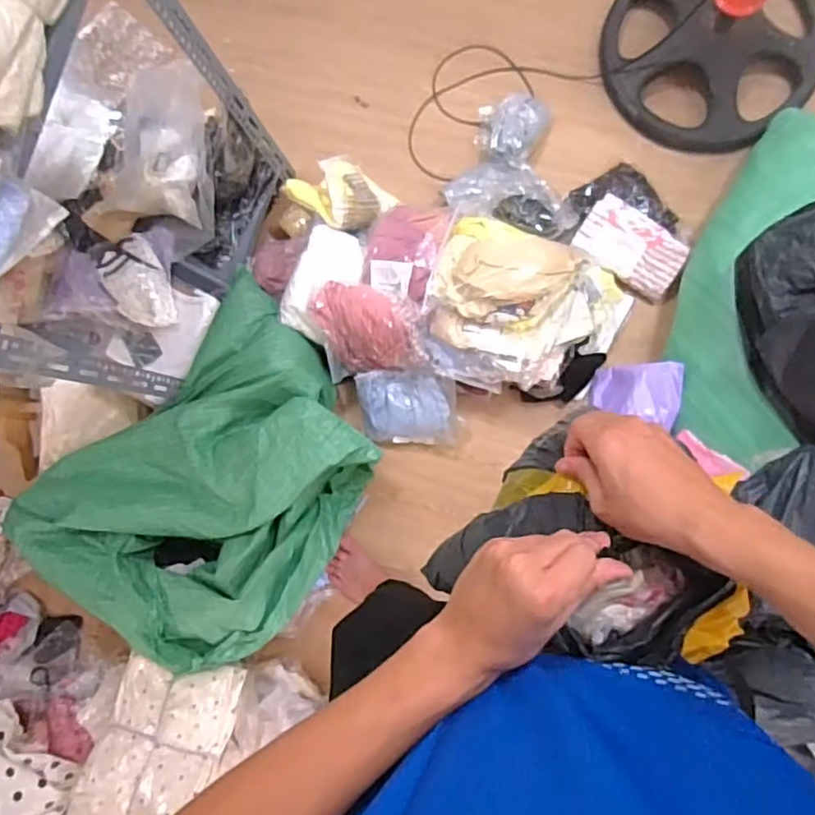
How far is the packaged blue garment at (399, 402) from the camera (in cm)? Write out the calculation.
Edge pixels: (357, 399), (456, 399)
Actual size ≈ 21.1 cm
Size in the image = 456 − 357 = 99 px
Focal length ≈ 640 px
Depth = focal length × actual size / size in the image = 640 × 21.1 / 99 = 136.4 cm
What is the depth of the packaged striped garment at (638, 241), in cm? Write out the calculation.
Edge pixels: (587, 215), (676, 279)
Actual size ≈ 23.1 cm
Size in the image = √((676 − 587)² + (279 − 215)²) = 110 px
Depth = focal length × actual size / size in the image = 640 × 23.1 / 110 = 134.4 cm
